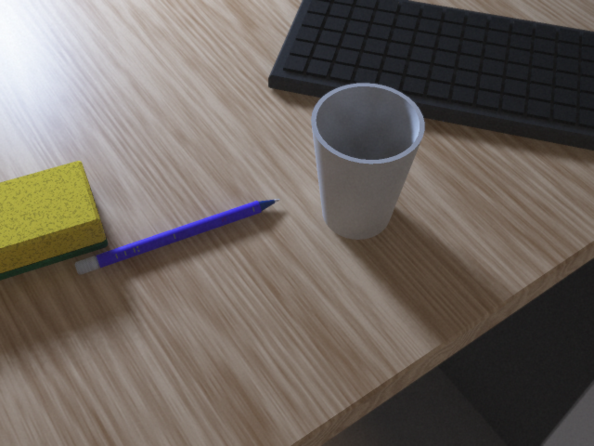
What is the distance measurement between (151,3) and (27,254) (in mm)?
289

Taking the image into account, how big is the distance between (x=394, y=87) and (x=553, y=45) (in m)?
0.144

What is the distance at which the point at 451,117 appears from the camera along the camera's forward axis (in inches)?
21.02

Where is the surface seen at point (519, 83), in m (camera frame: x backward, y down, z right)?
(-0.544, -0.108, 0.173)

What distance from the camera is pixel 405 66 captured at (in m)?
0.559

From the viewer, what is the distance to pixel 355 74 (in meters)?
0.552

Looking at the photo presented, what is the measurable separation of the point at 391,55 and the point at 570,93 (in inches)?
5.54

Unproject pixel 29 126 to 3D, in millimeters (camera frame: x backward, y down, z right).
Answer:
(-533, -73, -204)

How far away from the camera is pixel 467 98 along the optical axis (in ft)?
1.748

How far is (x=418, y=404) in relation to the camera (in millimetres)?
1303

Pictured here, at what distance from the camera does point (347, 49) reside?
1.869 feet

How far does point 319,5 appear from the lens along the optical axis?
0.601m

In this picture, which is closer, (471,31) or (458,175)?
(458,175)

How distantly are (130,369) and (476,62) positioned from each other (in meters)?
0.353

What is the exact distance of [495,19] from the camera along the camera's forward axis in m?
0.592

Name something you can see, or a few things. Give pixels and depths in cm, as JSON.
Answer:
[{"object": "pen", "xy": [172, 236], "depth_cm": 46.3}]

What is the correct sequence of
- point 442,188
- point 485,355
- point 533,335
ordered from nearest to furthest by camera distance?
point 442,188
point 533,335
point 485,355
